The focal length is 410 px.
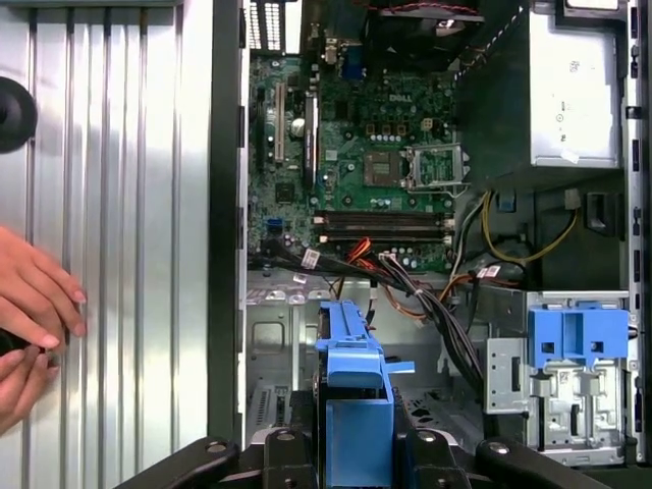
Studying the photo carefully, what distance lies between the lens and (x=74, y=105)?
0.449 meters

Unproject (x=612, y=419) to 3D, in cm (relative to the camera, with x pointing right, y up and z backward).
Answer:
(24.1, -14.3, -33.4)

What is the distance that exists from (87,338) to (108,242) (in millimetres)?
110

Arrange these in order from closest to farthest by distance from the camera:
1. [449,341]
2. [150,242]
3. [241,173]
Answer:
[241,173], [449,341], [150,242]

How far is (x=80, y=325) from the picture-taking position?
1.444 feet

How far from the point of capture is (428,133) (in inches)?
18.50

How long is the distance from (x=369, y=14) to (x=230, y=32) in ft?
0.455

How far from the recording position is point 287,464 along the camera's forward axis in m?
0.095

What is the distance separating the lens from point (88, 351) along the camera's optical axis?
448 mm

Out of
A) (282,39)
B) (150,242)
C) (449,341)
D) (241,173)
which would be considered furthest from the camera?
(150,242)

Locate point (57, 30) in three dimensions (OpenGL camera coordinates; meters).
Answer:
(-0.298, 0.244, -0.447)

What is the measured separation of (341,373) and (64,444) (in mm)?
469

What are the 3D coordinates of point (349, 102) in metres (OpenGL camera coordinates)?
(0.030, 0.167, -0.462)

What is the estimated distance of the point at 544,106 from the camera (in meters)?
0.341

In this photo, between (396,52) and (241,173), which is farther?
(396,52)

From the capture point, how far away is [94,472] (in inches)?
17.55

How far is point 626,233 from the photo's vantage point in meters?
0.337

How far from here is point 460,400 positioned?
449 millimetres

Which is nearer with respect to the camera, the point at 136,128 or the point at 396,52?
the point at 396,52

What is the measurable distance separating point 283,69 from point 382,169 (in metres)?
0.159

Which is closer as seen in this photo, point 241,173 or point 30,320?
point 241,173

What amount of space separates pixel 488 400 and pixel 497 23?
0.342 metres

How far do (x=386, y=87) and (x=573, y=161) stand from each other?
0.717 feet
